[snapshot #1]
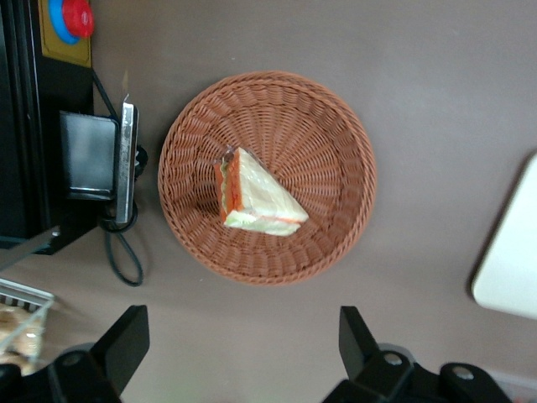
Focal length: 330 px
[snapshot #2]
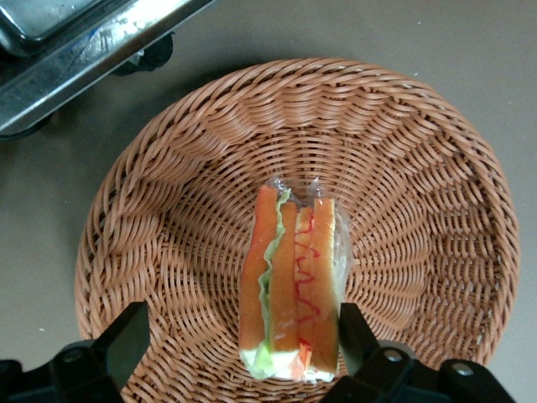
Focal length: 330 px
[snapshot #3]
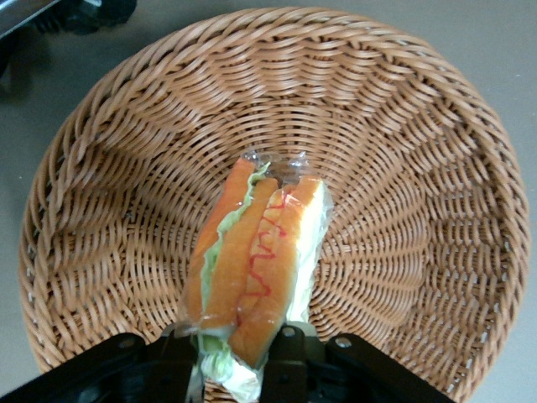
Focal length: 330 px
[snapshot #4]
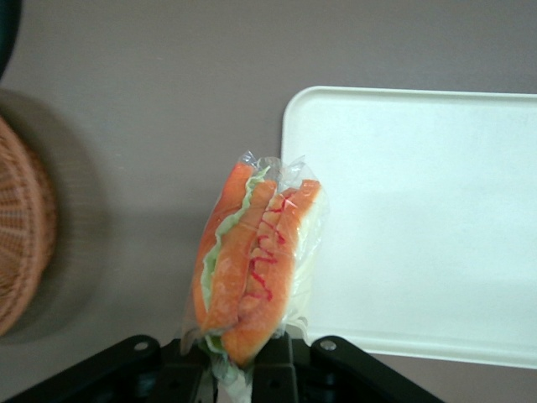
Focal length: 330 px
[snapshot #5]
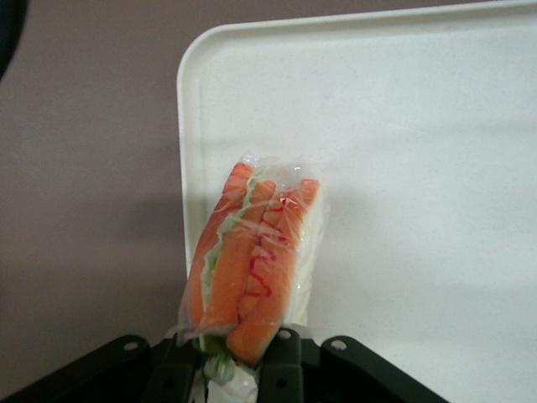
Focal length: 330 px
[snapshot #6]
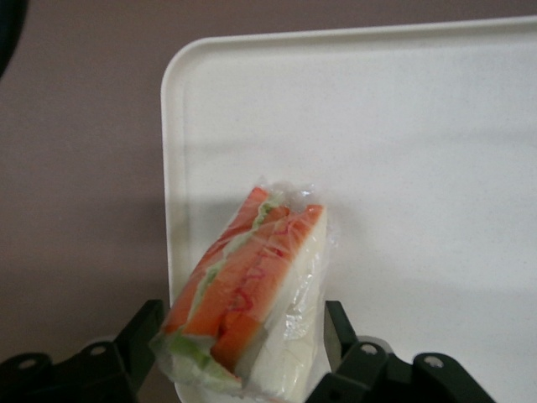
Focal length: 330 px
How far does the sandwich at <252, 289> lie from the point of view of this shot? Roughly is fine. 5 in, roughly.
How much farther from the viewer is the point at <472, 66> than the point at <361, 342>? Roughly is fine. I'd say 3 in.
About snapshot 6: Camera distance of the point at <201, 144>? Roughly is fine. About 9 in.
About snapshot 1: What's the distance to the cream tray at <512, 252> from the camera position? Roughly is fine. Roughly 20 in.
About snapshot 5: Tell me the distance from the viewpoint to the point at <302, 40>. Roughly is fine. The depth is 8 in.
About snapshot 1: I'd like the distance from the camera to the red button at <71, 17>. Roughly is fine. The red button at <71, 17> sits about 14 in away.
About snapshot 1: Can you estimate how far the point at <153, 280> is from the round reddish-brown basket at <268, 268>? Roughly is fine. 8 in or so.
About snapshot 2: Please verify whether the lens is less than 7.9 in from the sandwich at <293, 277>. yep
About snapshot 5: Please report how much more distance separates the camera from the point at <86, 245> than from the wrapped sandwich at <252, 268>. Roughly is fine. Roughly 5 in farther from the camera.
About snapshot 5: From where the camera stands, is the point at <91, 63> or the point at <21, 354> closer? It's the point at <91, 63>.
